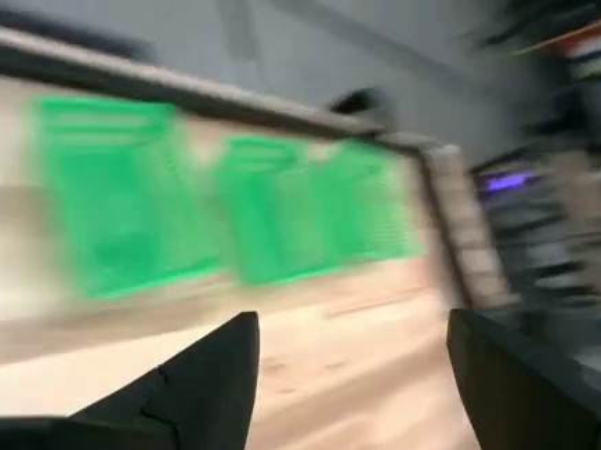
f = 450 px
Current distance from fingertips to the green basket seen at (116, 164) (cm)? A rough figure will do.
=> Approx. 36 cm.
